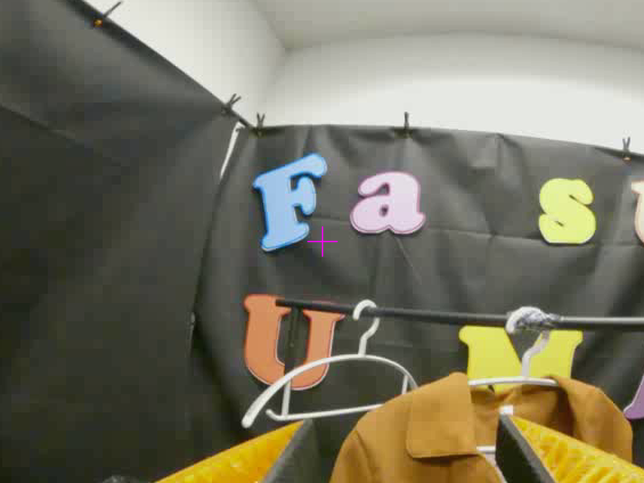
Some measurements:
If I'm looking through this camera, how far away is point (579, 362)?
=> 65.5 centimeters
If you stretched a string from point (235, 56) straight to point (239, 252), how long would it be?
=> 165.0 centimeters
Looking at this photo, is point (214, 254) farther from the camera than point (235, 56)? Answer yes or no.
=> no
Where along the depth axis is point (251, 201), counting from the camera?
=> 110.6 centimeters
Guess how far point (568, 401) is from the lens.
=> 27.3 centimeters
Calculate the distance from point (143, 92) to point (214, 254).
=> 59.2 centimeters
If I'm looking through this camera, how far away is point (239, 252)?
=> 103.1 centimeters
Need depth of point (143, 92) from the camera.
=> 89.9 centimeters
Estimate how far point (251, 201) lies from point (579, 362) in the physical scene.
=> 102.7 centimeters
